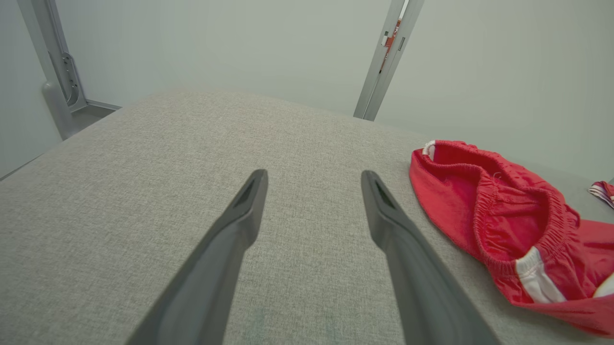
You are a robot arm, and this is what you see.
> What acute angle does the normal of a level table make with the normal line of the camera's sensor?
49°
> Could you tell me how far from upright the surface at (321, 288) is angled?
90°
